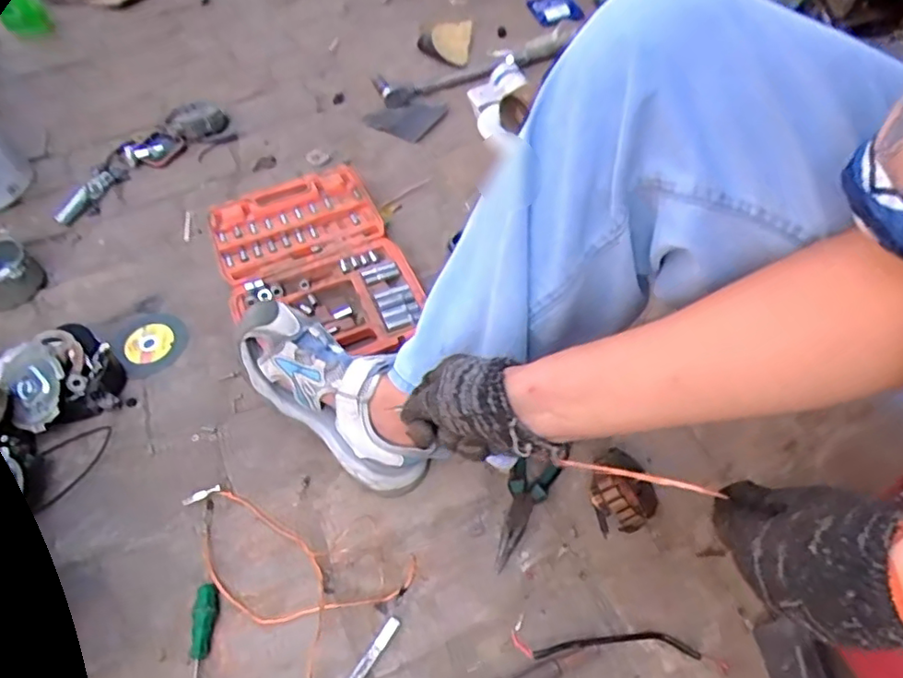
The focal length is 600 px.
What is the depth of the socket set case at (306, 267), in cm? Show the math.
Opposite edges: (308, 173), (367, 354)
Actual size: about 27.4 cm
Apparent size = sqrt((367 - 308)^2 + (354 - 173)^2) = 190 px
Distance = focal length * actual size / apparent size = 600 * 27.4 / 190 = 86.5 cm
